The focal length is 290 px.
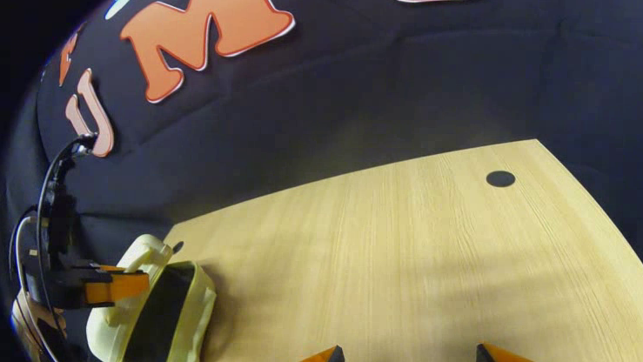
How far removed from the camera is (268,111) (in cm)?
53.3

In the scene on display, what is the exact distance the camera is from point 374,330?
11.09 inches

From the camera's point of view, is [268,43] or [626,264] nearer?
[626,264]

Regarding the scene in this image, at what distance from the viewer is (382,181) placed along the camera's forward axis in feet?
1.809

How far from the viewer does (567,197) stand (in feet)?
1.013

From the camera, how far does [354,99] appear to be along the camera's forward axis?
0.497 metres

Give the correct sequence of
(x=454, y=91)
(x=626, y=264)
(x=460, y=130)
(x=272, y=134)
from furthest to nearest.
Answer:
(x=272, y=134) > (x=460, y=130) > (x=454, y=91) > (x=626, y=264)

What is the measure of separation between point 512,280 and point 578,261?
0.097 meters

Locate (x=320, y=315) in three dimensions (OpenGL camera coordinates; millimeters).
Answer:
(-10, -200, -337)

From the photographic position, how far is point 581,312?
16.6cm

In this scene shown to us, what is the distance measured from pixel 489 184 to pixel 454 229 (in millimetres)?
131

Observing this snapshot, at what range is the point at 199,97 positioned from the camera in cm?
51.4

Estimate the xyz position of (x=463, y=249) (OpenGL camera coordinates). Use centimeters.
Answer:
(18.7, -10.1, -32.6)

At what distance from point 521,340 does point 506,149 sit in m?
0.437

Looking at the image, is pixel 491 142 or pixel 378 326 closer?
pixel 378 326

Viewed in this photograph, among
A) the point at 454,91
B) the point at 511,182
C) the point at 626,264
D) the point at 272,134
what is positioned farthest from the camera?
the point at 272,134

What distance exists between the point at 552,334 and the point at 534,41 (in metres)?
0.525

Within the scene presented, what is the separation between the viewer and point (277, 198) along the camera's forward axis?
676 millimetres

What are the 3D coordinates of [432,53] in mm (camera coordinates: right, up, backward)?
(164, 256, -408)

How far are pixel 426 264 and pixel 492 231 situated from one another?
11.2 cm

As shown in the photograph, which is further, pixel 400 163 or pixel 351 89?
pixel 400 163

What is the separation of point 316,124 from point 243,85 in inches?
6.79

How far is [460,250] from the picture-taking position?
1.074ft
